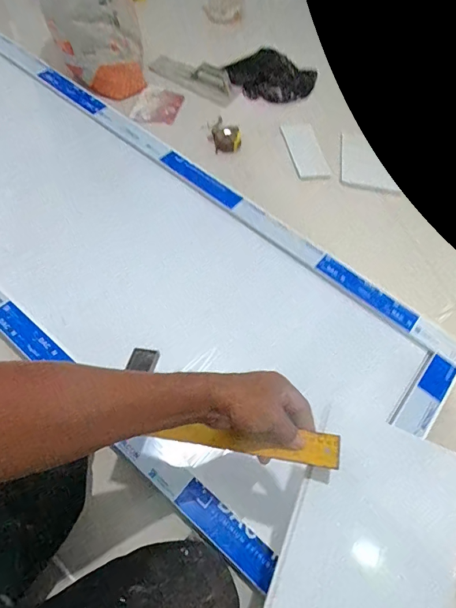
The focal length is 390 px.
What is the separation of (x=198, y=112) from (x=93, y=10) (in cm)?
33.3

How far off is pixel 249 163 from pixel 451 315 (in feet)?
2.02

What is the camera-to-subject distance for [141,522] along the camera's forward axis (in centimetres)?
65.1

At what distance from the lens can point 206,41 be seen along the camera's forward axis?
1.35m

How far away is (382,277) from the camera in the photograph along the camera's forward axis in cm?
94.8

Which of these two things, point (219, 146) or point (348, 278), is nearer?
point (348, 278)

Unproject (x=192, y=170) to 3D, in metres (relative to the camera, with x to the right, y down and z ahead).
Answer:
(-0.088, -0.331, 0.978)

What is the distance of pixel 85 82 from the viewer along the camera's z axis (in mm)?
1081

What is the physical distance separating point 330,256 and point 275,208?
205mm

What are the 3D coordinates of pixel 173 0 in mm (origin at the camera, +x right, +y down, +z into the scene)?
(-178, -993, 1289)

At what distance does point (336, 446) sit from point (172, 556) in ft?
0.91

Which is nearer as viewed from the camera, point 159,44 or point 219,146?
point 219,146

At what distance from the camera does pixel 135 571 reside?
50.4cm

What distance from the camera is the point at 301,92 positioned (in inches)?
46.84

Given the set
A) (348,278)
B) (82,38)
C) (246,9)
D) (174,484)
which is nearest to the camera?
(174,484)

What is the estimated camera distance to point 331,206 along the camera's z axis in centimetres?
100.3

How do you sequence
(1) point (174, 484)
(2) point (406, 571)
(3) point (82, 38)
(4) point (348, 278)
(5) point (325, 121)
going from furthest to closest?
1. (5) point (325, 121)
2. (3) point (82, 38)
3. (4) point (348, 278)
4. (1) point (174, 484)
5. (2) point (406, 571)

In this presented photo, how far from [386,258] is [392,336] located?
0.771ft

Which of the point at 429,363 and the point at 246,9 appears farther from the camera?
the point at 246,9

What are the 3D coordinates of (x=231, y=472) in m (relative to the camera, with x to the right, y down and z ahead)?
(0.006, 0.289, 0.676)

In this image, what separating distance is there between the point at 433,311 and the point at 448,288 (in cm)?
6.9

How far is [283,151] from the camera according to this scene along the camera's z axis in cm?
106.0

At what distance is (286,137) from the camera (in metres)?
1.09
